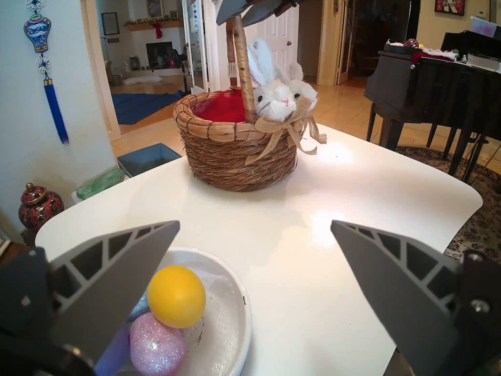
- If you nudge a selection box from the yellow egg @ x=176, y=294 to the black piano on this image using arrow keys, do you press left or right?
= right
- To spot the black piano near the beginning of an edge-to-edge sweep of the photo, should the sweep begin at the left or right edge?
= right
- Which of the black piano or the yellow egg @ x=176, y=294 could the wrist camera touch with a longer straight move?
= the black piano
